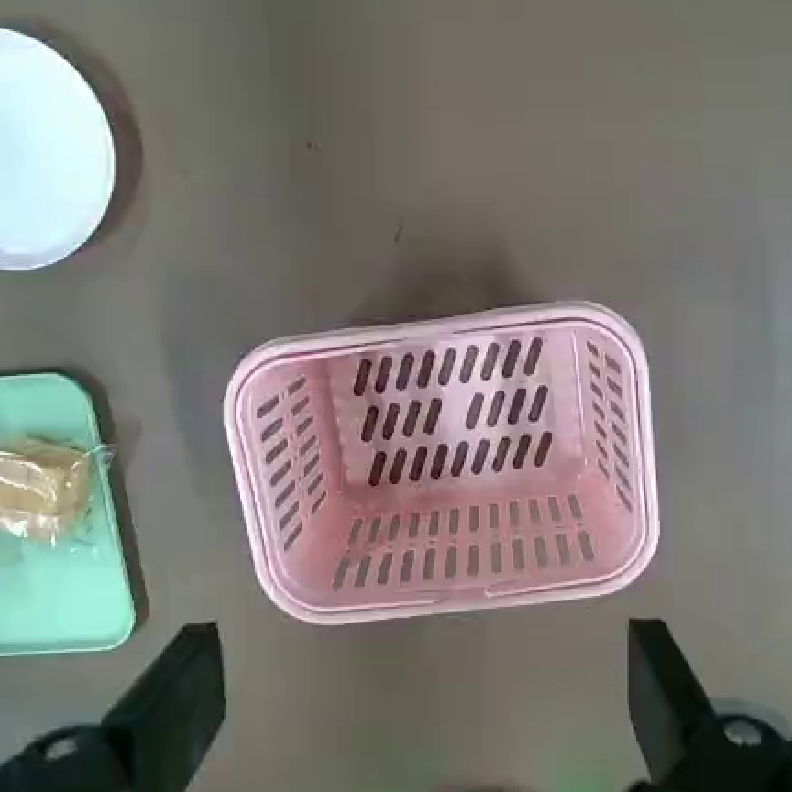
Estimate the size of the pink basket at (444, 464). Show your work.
Actual span ≈ 27.4 cm
Edges: (241, 491), (652, 440)
Span in pixels = √((652 − 241)² + (491 − 440)²) = 414 px
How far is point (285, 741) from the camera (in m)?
0.689
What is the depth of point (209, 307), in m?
0.600
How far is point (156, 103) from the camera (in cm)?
56.4
